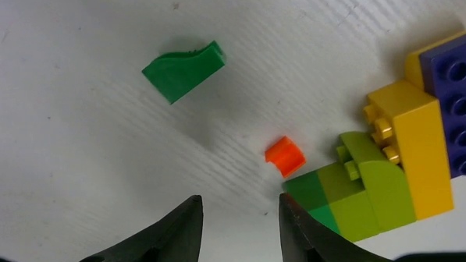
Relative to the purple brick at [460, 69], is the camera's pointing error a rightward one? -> no
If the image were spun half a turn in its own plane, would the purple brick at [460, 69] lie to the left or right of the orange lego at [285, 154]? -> left
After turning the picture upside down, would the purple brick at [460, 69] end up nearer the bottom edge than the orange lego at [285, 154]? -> yes
